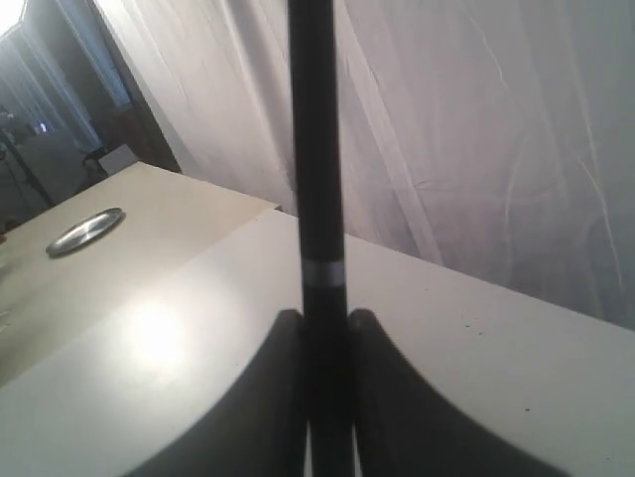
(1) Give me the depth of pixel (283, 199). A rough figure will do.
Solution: approx. 146 cm
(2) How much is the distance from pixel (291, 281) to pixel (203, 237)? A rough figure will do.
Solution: approx. 42 cm
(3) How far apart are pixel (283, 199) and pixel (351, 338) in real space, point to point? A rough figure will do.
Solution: approx. 136 cm
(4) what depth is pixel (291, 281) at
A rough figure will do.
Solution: approx. 84 cm
